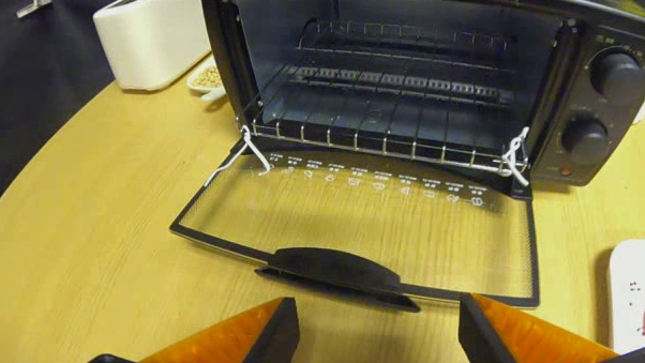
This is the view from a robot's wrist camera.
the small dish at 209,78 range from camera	44.1 centimetres
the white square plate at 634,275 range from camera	19.6 centimetres
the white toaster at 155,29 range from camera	40.6 centimetres
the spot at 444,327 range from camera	21.3 centimetres
